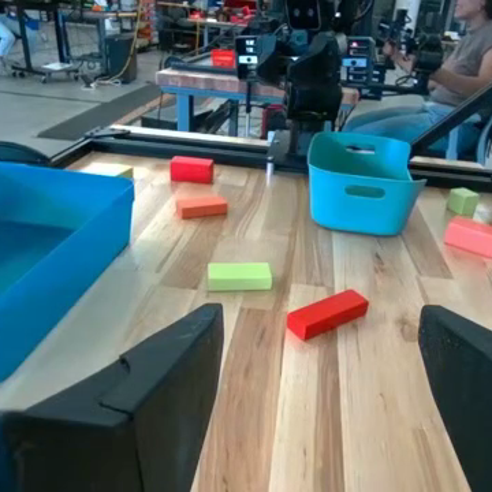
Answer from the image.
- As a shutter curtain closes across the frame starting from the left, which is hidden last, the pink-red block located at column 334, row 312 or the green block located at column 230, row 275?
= the pink-red block
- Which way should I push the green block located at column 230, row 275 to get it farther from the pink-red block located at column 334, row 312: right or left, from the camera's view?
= left
